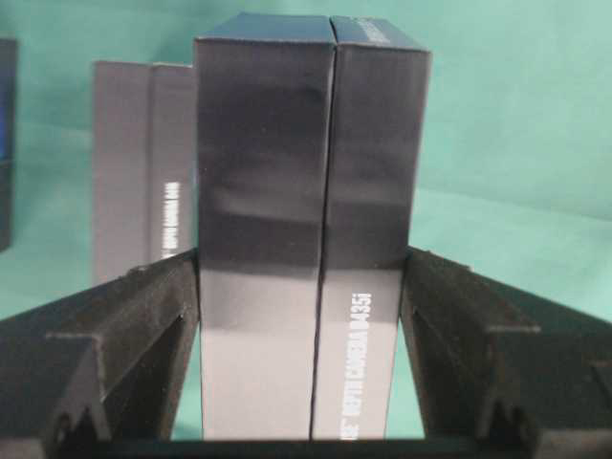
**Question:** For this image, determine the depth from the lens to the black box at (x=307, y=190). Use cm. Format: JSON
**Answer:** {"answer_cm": 14.4}

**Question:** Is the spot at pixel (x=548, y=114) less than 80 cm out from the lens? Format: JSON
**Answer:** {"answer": true}

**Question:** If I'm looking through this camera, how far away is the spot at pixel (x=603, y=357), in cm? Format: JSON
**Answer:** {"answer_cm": 8.5}

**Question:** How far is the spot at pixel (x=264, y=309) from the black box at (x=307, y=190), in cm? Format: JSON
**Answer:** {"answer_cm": 3.2}

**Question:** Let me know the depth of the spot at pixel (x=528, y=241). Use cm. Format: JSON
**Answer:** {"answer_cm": 42.0}

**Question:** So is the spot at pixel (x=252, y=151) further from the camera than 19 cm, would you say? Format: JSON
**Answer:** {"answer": false}

